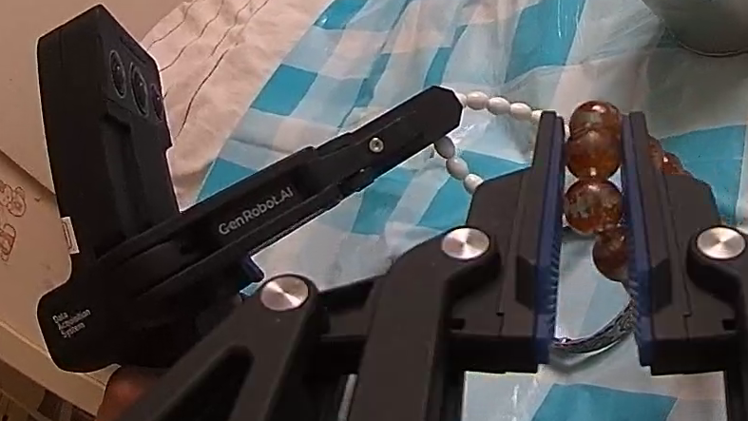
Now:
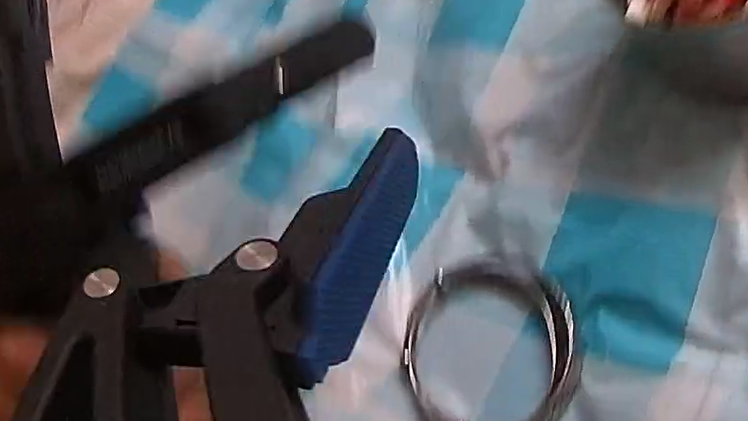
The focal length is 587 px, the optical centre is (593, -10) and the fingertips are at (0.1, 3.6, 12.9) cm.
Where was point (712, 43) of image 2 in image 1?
out of view
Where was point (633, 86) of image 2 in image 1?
[669, 61]
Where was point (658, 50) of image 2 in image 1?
[681, 25]
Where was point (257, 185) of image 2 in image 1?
[368, 223]
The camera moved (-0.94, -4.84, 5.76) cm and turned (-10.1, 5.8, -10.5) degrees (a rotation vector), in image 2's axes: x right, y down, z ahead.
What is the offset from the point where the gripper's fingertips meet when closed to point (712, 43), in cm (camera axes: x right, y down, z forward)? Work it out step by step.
In image 1: out of view, so can't triangulate
Estimated depth: about 17.4 cm
Right of the camera = (x - centre x) * depth / focal length = (712 - 593) * 17.4 / 587 = 3.5 cm
Down from the camera = (y - centre y) * depth / focal length = (43 - (-10)) * 17.4 / 587 = 1.6 cm
Offset = (right, down, depth) - fingertips = (3.5, 1.6, 17.4) - (0.1, 3.6, 12.9) = (3.4, -2.0, 4.5) cm
Between the fingers? no
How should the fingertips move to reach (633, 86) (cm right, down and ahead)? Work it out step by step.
In image 1: (669, 61)
Lens distortion: small
Without the rotation = (669, 61) rotated by (10.1, -5.8, 10.5) degrees = (604, -35)
Disparity in y = -35 - 86 = -121 px
Pixels from centre = -35 - (-10) = -25 px
Depth = (focal length * move down - pixels from centre * move ahead) / disparity = (587 * (-4.84) - (-25) * 5.76) / (-121) = (-2841.08 - (-144)) / (-121) = -2697.08 / (-121) = 22.3 cm
Right of the camera = (x - centre x) * depth / focal length = (633 - 593) * 22.3 / 587 = 1.5 cm
Down from the camera = (y - centre y) * depth / focal length = (86 - (-10)) * 22.3 / 587 = 3.6 cm
Offset = (right, down, depth) - fingertips = (1.5, 3.6, 22.3) - (0.1, 3.6, 12.9) = (1.4, 0.0, 9.4) cm
Between the fingers? no
